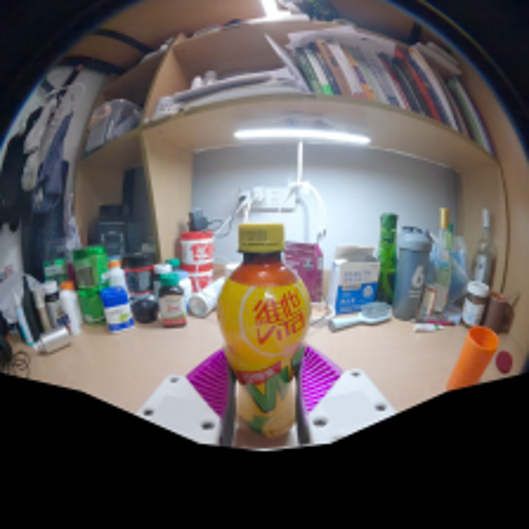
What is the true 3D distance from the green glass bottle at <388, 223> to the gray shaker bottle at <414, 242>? 4.3 inches
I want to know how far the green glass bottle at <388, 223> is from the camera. 18.0 inches
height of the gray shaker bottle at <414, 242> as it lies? 8.3 inches
